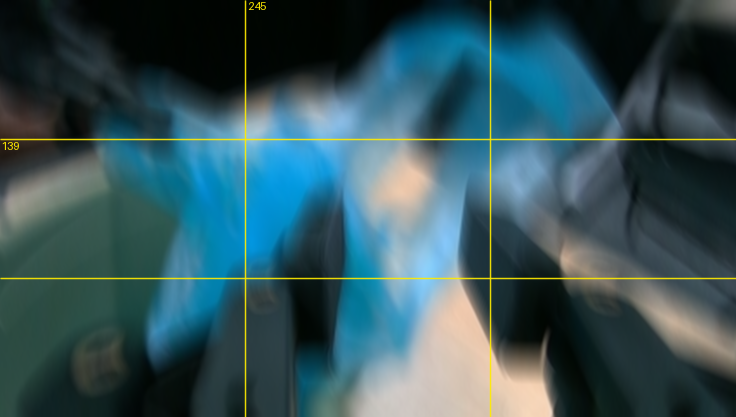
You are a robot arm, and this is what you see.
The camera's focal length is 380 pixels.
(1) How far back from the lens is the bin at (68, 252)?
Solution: 0.24 metres from the camera.
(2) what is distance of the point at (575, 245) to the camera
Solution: Looks like 1.33 metres.
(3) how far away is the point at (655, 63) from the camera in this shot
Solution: Approximately 1.32 metres.
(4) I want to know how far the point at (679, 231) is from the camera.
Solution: The depth is 1.40 metres.
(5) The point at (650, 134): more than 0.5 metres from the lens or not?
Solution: yes
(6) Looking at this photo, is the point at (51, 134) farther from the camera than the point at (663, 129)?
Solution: no
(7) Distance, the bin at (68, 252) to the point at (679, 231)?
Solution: That's roughly 1.79 metres.
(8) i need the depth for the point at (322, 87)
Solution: The camera is 1.73 metres from the point at (322, 87).
